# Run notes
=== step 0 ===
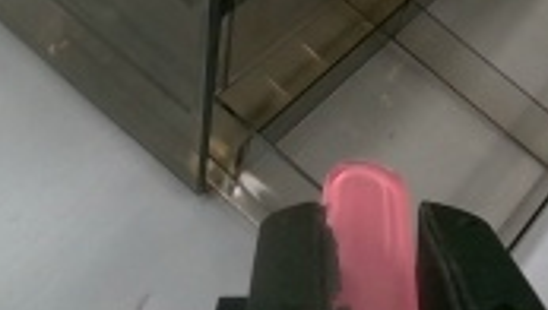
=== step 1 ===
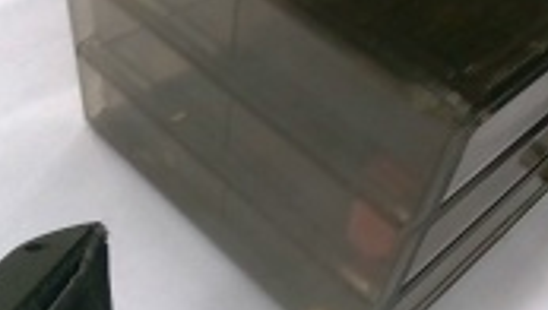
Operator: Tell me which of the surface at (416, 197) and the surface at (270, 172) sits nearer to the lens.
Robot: surface at (416, 197)
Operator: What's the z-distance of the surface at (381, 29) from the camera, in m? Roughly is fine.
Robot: 0.14
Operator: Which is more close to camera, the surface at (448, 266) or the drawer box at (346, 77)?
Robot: drawer box at (346, 77)
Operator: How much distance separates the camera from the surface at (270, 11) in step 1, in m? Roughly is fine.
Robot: 0.15
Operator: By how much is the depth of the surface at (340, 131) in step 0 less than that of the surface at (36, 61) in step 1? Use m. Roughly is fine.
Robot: 0.07
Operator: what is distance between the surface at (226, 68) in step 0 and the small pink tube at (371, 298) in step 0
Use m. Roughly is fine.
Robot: 0.06
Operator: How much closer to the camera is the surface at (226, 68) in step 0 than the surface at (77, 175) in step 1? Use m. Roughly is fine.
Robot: 0.09
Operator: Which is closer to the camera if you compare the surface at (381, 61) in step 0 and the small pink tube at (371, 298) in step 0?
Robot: small pink tube at (371, 298) in step 0
